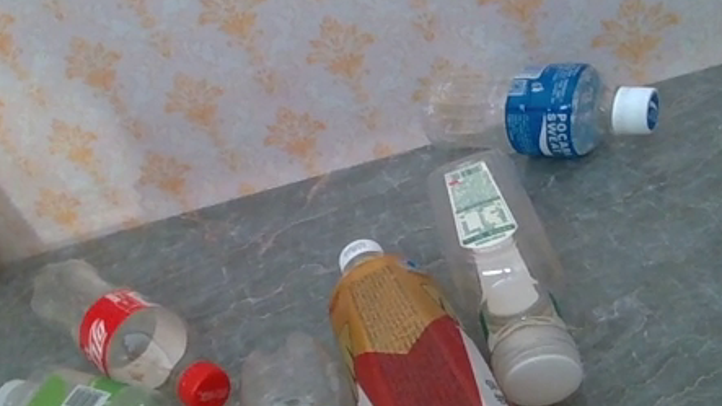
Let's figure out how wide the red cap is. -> about 3.1 cm
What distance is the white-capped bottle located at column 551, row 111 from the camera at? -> about 42.0 cm
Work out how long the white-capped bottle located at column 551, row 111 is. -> about 15.9 cm
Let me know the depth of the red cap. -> about 38.0 cm
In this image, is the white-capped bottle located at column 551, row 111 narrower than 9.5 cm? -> yep
